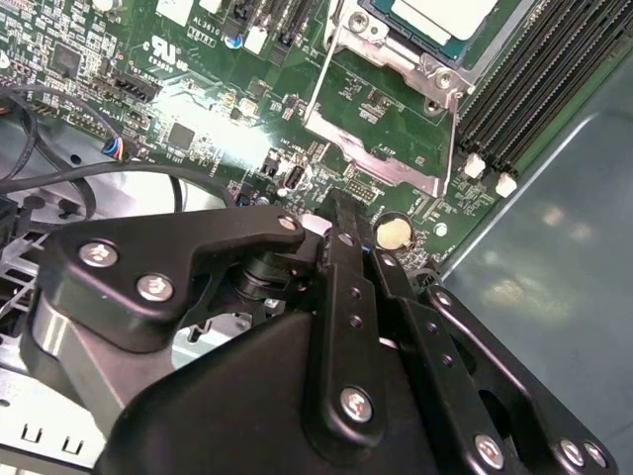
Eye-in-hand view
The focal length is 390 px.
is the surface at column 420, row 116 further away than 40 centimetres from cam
no
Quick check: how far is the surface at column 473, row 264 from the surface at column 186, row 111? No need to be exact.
17 centimetres
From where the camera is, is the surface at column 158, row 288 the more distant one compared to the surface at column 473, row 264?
no
